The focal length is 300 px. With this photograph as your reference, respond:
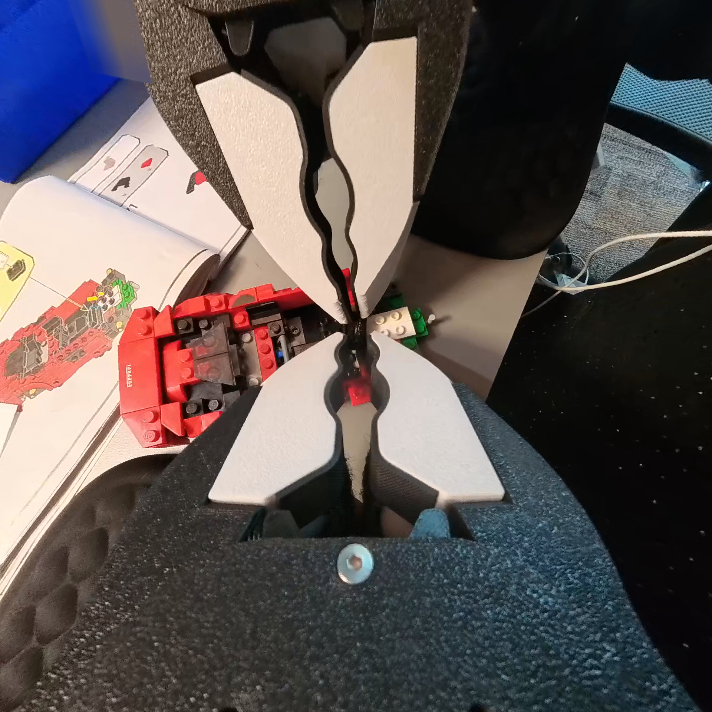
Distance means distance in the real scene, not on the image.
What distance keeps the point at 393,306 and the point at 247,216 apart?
8.4cm

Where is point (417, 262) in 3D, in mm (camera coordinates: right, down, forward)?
(37, -56, 180)

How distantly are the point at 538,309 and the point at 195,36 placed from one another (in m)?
0.20

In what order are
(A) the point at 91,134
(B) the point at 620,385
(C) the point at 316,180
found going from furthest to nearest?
(A) the point at 91,134, (B) the point at 620,385, (C) the point at 316,180

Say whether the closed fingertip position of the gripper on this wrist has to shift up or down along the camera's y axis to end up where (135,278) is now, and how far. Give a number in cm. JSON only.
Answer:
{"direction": "up", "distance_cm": 3.5}

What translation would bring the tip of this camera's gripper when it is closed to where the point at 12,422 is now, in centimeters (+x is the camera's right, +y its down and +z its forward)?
(-17.9, 4.3, 1.2)

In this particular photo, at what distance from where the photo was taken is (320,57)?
0.10 meters

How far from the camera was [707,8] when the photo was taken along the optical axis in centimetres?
14.6

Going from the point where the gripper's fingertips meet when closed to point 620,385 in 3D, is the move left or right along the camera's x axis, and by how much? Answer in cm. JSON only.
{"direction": "right", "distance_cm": 13.1}

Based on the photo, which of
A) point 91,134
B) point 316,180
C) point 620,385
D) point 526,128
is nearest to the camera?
point 316,180

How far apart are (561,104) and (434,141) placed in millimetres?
158

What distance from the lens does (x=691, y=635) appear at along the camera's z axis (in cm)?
10.8

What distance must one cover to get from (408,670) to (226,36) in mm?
146

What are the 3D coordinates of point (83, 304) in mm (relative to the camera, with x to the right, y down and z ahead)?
(-153, -29, 168)

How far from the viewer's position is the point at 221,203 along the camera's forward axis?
19.2cm

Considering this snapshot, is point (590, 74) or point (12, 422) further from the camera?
point (590, 74)

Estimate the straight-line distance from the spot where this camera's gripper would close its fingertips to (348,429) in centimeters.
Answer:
4.8

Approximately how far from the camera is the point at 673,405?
0.439 ft

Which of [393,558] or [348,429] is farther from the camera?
[348,429]

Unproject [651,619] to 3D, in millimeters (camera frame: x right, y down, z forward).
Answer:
(114, 102, 116)

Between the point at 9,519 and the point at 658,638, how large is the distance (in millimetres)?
284

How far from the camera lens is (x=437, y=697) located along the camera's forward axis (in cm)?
3.7

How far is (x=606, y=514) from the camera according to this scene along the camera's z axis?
0.431ft

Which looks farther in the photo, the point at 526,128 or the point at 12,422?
the point at 526,128

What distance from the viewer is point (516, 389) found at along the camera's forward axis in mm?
162

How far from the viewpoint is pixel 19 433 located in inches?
6.09

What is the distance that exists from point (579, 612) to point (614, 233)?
4.260ft
